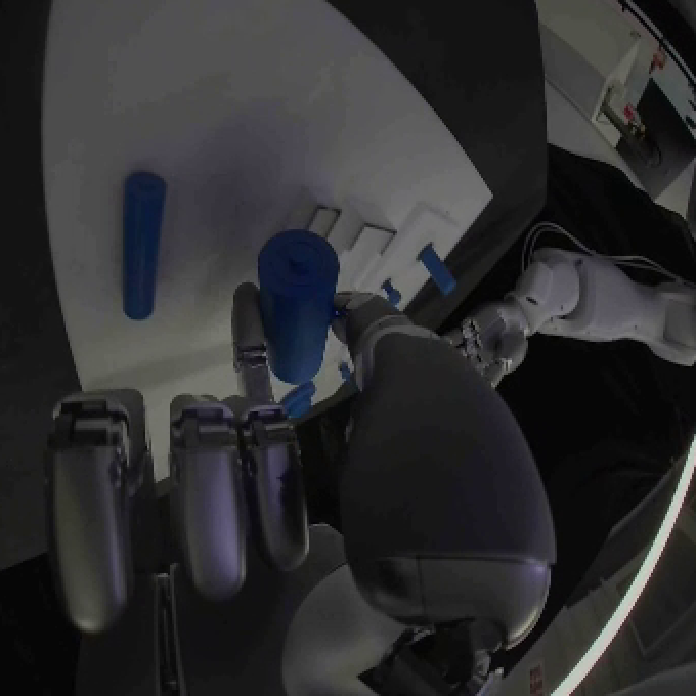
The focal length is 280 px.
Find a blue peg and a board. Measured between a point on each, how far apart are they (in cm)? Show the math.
Blue peg: at (142, 242), depth ≈ 7.9 cm
Board: at (258, 62), depth ≈ 6.8 cm
Offset in the image plane ≈ 6.0 cm
Depth offset = 7.9 − 6.8 = 1.1 cm
Straight-line distance = √(offset in the image plane² + depth offset²) = √(6.0² + 1.1²) = 6.1 cm
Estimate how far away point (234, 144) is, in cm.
8.6
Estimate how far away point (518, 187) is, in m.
0.294
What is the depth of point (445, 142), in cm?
14.4
